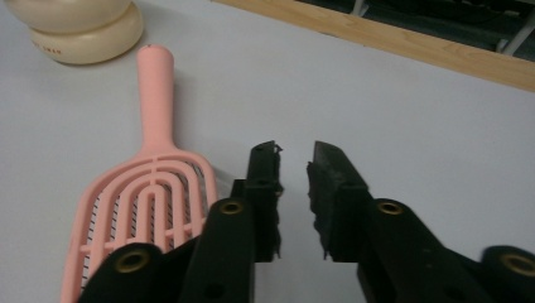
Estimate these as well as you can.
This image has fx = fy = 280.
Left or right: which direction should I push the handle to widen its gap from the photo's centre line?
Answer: left
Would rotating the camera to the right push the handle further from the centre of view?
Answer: yes
